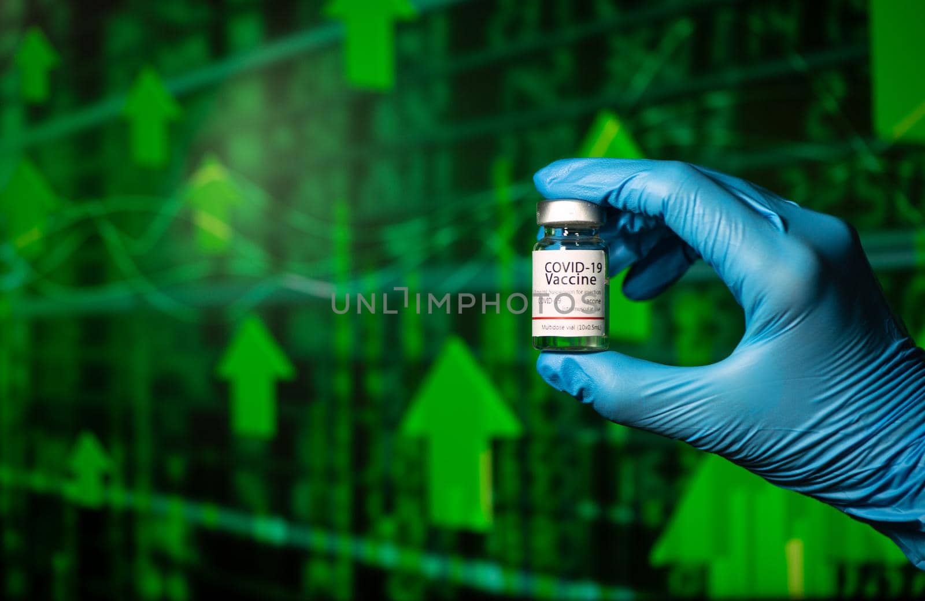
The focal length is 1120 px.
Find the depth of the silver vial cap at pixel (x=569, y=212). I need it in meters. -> The camera is 0.331 meters from the silver vial cap at pixel (x=569, y=212).
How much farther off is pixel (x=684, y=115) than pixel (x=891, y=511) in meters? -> Roughly 0.127 meters.
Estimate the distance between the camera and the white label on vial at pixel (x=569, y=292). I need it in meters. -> 0.325 meters or so.
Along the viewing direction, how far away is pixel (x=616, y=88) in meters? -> Roughly 0.475 meters.
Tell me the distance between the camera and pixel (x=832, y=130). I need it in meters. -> I'd say 0.433 meters.
